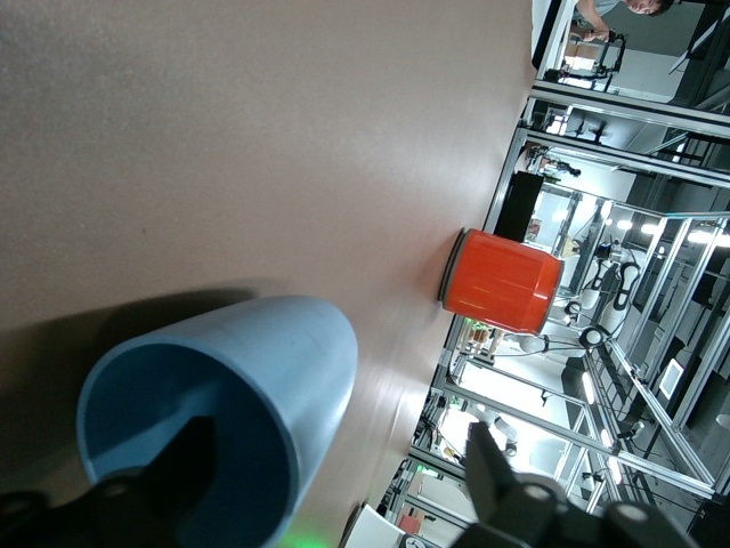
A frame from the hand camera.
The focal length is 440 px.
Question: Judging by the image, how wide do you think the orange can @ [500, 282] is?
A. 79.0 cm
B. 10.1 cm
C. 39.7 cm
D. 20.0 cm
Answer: D.

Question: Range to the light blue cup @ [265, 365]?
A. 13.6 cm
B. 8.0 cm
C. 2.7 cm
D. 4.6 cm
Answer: A.

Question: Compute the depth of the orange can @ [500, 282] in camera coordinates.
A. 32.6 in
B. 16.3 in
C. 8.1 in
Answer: A.

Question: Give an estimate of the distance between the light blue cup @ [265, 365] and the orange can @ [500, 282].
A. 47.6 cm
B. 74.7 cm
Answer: B.

